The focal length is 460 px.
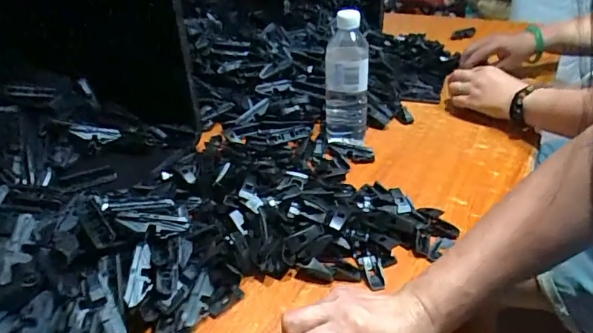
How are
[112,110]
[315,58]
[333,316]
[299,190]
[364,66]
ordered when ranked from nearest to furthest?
1. [333,316]
2. [299,190]
3. [364,66]
4. [112,110]
5. [315,58]

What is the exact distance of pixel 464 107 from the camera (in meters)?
0.82

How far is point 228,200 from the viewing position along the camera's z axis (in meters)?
0.57

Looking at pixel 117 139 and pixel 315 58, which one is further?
pixel 315 58

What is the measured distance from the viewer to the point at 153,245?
47.0cm

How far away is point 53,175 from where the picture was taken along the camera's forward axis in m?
0.62

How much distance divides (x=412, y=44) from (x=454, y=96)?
1.050 ft

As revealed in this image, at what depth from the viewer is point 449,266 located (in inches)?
16.91

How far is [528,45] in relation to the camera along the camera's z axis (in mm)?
969

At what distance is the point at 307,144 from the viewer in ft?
2.43

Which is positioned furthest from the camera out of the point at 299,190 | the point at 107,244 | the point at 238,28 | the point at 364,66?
the point at 238,28

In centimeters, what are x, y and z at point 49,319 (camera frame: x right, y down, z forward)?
(-20.8, 12.8, 38.7)

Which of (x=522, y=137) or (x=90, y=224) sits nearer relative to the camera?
(x=90, y=224)

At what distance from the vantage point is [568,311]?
73.0cm

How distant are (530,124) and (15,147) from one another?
0.78m

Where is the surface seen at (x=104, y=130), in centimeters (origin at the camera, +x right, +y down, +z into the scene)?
(-29.7, -5.6, 69.6)

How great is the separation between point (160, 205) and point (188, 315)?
117mm

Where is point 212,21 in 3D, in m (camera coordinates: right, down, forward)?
(-0.192, -0.330, 1.022)

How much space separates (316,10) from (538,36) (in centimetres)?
54.1

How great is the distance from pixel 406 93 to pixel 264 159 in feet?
1.22

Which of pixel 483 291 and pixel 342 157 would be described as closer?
pixel 483 291

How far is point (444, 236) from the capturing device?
562 millimetres

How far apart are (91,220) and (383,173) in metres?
0.40
